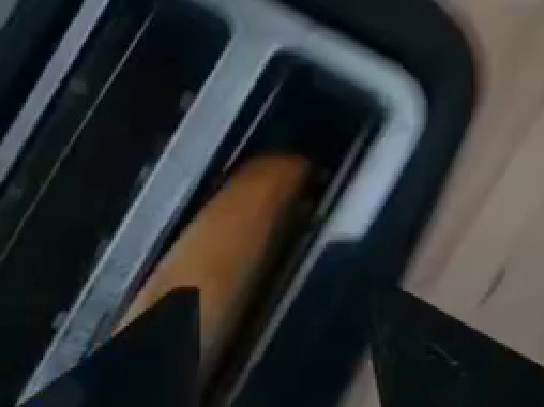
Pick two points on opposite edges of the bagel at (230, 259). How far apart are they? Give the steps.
Actual size ≈ 2.2 cm
Endpoints: (181, 232), (263, 278)
Apparent size = sqrt((263 - 181)^2 + (278 - 232)^2) = 94 px
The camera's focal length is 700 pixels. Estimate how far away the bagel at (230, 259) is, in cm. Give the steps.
Distance from the camera = focal length * actual size / apparent size = 700 * 2.2 / 94 = 16.4 cm
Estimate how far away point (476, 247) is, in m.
0.306
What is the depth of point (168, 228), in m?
0.166
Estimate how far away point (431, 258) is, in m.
0.308
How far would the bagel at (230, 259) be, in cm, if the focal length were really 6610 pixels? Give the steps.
Distance from the camera = focal length * actual size / apparent size = 6610 * 2.2 / 94 = 154.7 cm
